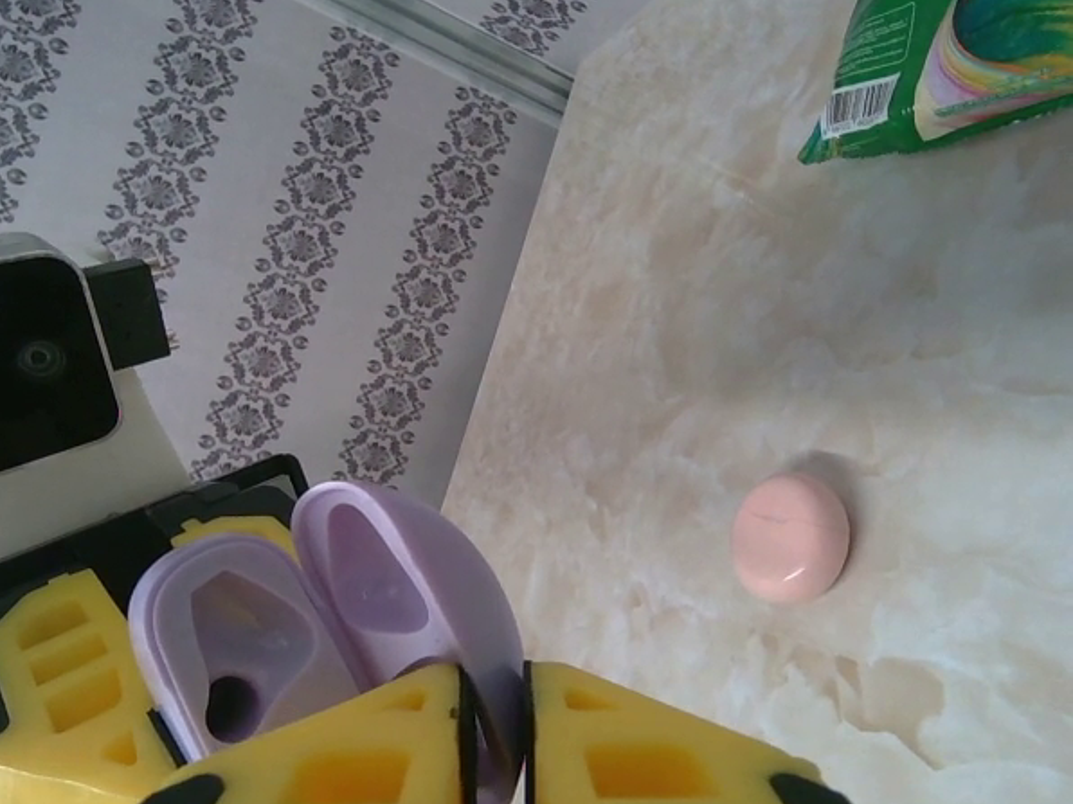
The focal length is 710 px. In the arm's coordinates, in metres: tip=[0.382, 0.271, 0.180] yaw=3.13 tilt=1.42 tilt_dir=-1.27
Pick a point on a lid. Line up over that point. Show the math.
Lid: pixel (398, 596)
Where the gripper would land: right of the image
Offset right in the image ≈ -0.002 m
Offset up in the image ≈ 0.013 m
Image right, in the arm's axes = (cos(yaw), sin(yaw)) = (cos(3.13), sin(3.13)) = (-1.000, 0.012)
Image up, in the arm's axes = (-sin(yaw), cos(yaw)) = (-0.012, -1.000)
Move = offset right × image right + offset up × image up = -0.002 × (-1.000, 0.012) + 0.013 × (-0.012, -1.000) = (0.002, -0.013) m
Target = tip + move = (0.382, 0.271) + (0.002, -0.013) = (0.384, 0.258) m
Distance to move = √(0.002² + (-0.013)²) = 0.013 m
Lined up to begin with (within 0.02 m)? 0.013 < 0.02, so yes
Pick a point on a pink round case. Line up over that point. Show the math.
Pink round case: pixel (793, 535)
Where the gripper would land: right of the image
Offset right in the image ≈ -0.056 m
Offset up in the image ≈ 0.110 m
Image right, in the arm's axes = (cos(yaw), sin(yaw)) = (cos(3.13), sin(3.13)) = (-1.000, 0.012)
Image up, in the arm's axes = (-sin(yaw), cos(yaw)) = (-0.012, -1.000)
Move = offset right × image right + offset up × image up = -0.056 × (-1.000, 0.012) + 0.110 × (-0.012, -1.000) = (0.055, -0.111) m
Target = tip + move = (0.382, 0.271) + (0.055, -0.111) = (0.437, 0.160) m
Distance to move = √(0.055² + (-0.111)²) = 0.124 m
Lined up to begin with (within 0.02 m)? 0.124 ≥ 0.02, so no
